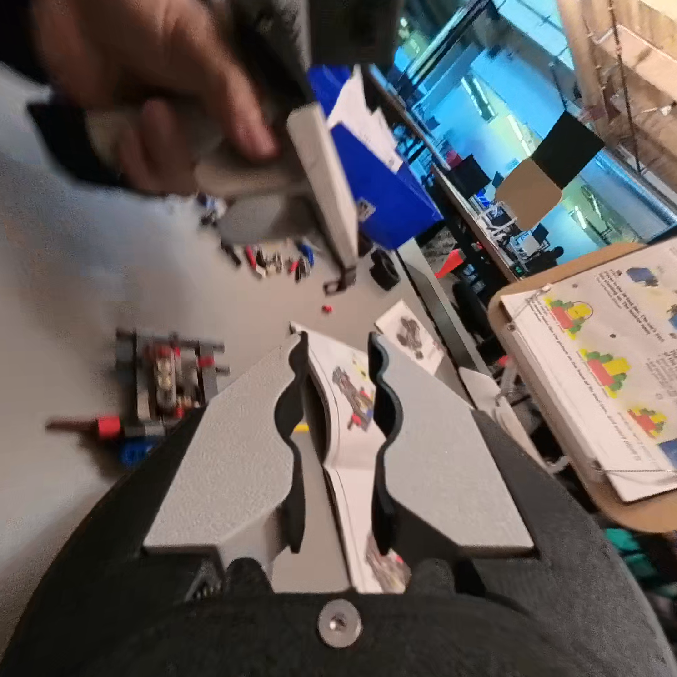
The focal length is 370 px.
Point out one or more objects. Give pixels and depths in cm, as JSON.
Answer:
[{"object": "grey table", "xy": [20, 286], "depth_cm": 17.8}, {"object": "black wheel", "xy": [384, 269], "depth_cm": 53.2}, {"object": "sheet", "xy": [639, 357], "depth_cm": 44.1}]

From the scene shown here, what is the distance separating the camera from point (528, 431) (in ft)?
5.94

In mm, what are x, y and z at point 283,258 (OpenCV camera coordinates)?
(-56, -80, 383)

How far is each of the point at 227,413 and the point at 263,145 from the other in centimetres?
11.7

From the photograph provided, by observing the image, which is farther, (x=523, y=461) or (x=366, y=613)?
(x=523, y=461)

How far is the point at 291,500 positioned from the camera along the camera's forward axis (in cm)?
6.9

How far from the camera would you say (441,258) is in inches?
117.39

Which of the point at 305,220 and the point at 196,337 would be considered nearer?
the point at 305,220

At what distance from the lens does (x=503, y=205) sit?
6.724 ft

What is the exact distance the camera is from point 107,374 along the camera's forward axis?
18.1 cm

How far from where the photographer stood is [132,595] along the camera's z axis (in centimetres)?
5.3

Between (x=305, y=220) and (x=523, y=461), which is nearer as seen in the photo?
(x=523, y=461)

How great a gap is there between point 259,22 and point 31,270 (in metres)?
0.15

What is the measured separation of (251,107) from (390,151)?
2.069ft

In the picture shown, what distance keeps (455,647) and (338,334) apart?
33.0 centimetres

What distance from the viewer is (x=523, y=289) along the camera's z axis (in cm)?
53.0

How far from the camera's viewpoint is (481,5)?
2964 millimetres

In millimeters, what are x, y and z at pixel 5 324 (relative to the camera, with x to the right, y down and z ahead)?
(-147, -5, 163)
